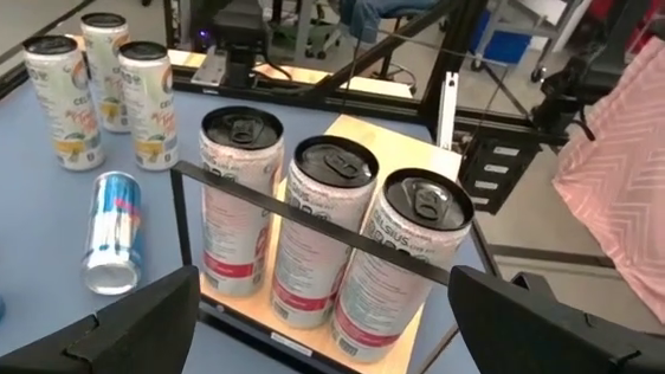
The true width of the newest can at 53,58 is 5 cm.
distance from the newest can at 53,58 to the blue can at 111,265 is roughly 23 cm
